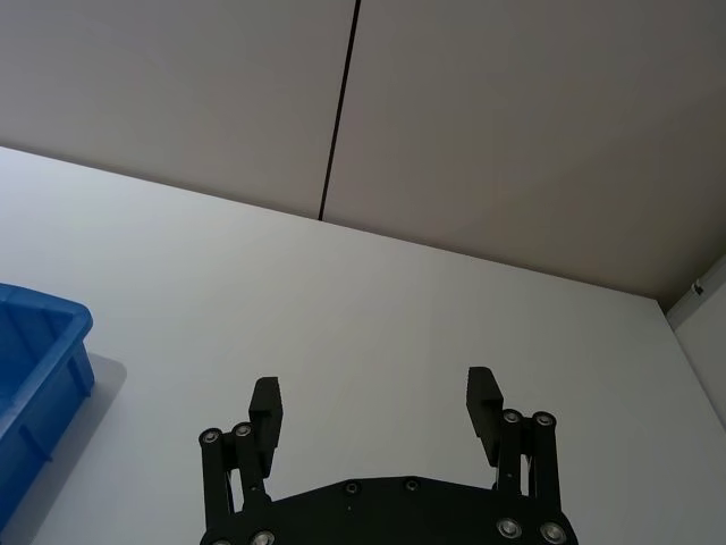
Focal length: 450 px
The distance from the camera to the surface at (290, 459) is 0.312m.
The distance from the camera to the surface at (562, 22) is 0.363m.
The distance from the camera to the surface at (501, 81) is 0.399m.
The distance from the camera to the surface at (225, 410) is 0.328m.
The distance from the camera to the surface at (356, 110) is 0.434m.
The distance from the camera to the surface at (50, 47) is 0.429m.
